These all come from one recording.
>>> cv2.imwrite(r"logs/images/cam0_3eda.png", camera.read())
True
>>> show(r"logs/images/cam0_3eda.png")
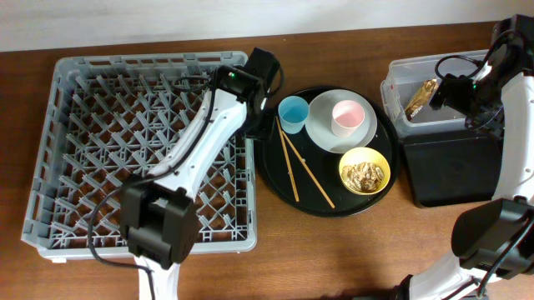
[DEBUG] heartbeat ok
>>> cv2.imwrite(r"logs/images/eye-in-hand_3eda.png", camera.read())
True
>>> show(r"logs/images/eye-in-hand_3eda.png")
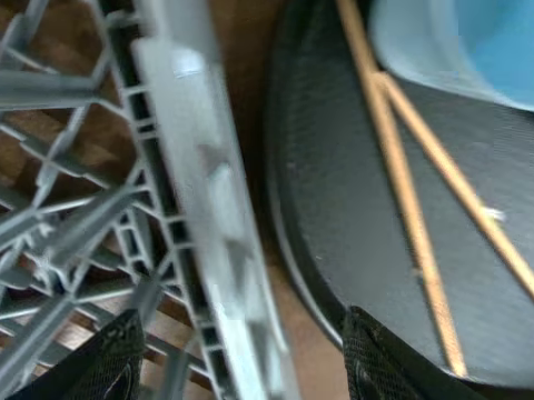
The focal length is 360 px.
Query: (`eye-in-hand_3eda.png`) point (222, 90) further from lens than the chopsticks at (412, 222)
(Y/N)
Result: N
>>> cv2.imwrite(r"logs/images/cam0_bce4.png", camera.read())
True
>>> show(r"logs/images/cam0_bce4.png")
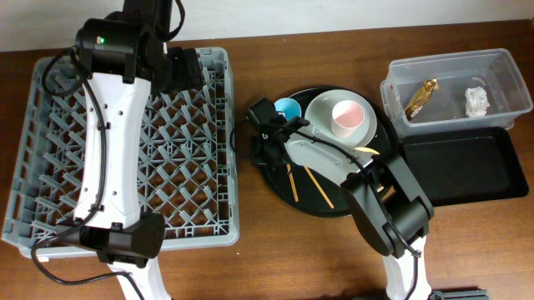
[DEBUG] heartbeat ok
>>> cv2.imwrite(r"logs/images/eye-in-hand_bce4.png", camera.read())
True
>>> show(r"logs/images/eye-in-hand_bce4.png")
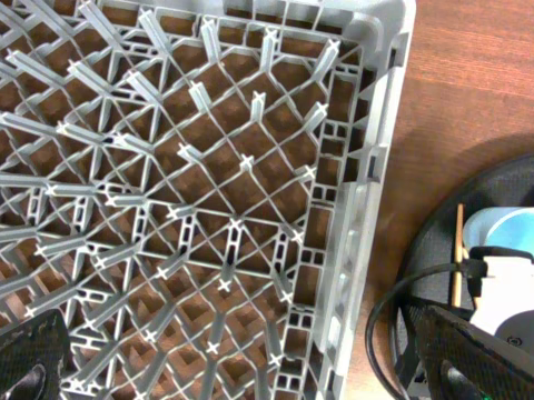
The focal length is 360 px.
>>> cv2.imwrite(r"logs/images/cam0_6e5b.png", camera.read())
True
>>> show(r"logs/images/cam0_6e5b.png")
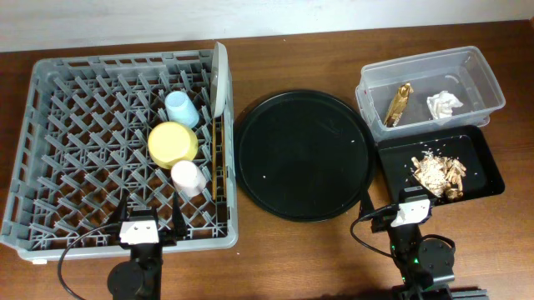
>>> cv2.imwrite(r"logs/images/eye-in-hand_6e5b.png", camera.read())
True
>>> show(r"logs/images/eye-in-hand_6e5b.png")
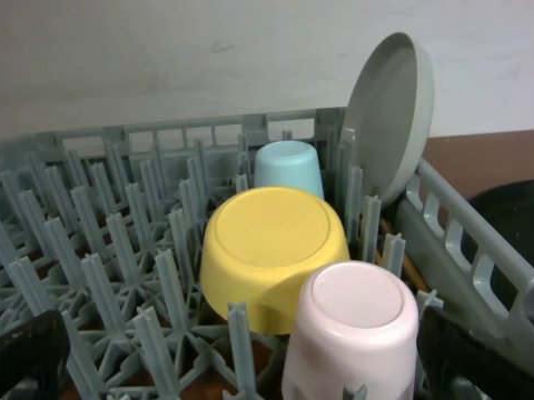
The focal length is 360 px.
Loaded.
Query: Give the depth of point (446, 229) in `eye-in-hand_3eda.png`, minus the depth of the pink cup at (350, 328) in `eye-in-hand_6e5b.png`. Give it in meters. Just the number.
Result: 0.042
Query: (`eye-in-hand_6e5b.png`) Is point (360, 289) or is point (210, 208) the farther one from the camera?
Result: point (210, 208)
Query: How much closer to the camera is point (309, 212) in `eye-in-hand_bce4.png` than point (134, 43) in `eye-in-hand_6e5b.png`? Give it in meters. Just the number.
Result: 0.144
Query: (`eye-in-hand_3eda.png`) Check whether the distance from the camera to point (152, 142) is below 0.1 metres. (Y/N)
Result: N
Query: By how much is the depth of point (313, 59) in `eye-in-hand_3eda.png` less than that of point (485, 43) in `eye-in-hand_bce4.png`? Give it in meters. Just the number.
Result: 0.215
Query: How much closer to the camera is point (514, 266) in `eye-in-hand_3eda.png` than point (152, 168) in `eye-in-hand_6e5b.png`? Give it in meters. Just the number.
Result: 0.247
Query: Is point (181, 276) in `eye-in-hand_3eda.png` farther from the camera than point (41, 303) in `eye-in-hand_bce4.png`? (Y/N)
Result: N
